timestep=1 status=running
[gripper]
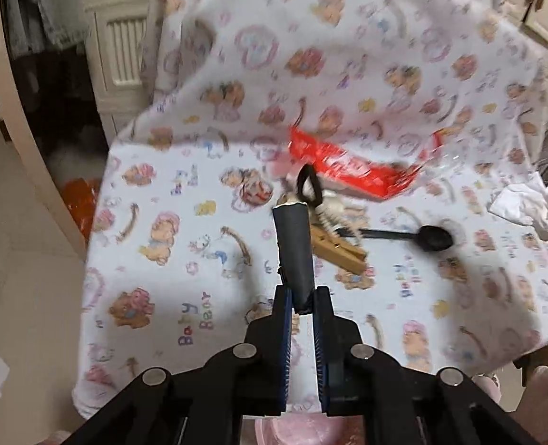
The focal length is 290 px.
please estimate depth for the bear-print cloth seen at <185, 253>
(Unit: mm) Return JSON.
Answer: {"estimate_mm": 213}
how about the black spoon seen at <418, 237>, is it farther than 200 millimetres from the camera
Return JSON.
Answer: {"estimate": true}
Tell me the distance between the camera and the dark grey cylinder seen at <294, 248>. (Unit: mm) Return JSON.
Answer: {"estimate_mm": 126}
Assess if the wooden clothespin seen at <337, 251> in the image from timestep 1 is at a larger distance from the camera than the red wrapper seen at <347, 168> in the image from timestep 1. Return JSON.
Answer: {"estimate": false}
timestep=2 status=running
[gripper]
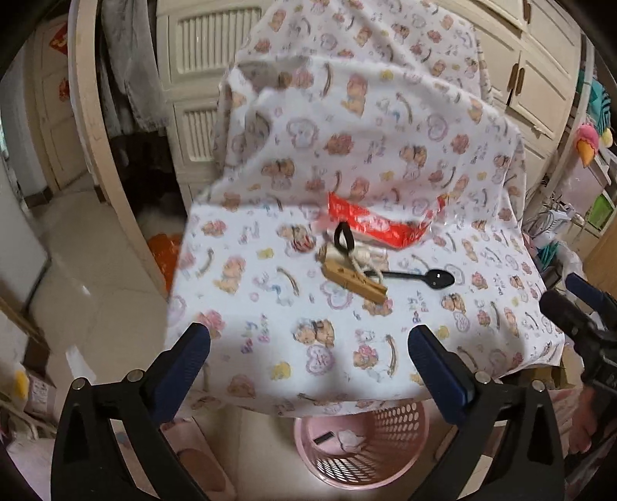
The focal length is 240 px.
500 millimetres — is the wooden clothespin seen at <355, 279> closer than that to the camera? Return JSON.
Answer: {"estimate": true}
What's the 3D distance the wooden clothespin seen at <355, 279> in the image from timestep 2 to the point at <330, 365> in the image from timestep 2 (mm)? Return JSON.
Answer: {"estimate_mm": 88}
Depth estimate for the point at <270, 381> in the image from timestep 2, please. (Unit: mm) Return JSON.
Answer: {"estimate_mm": 171}
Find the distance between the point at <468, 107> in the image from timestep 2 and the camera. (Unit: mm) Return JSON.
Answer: {"estimate_mm": 200}
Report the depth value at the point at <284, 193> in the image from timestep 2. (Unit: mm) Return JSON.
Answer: {"estimate_mm": 292}
